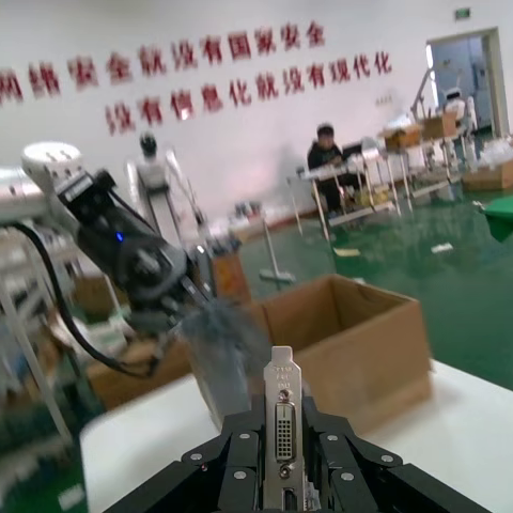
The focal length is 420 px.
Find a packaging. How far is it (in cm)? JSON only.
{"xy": [439, 127], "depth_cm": 451.1}
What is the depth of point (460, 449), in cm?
53.3
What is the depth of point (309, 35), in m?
5.122
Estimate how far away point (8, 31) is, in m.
4.188
